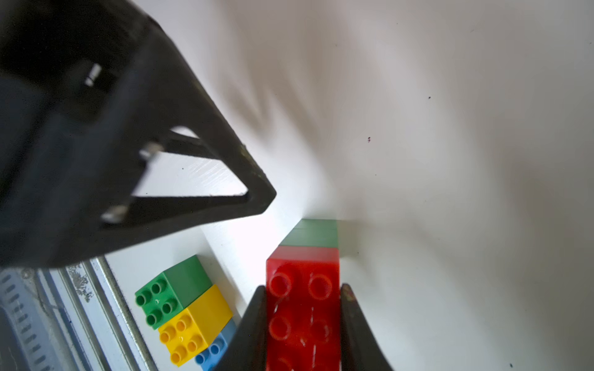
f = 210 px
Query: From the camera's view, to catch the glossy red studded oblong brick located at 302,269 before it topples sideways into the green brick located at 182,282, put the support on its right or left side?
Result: left
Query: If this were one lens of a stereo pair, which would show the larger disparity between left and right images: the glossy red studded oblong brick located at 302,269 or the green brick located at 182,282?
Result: the glossy red studded oblong brick
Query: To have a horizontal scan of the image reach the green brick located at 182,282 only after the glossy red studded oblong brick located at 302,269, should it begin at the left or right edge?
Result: right
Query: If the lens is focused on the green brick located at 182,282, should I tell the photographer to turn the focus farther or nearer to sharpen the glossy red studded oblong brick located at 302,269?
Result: nearer
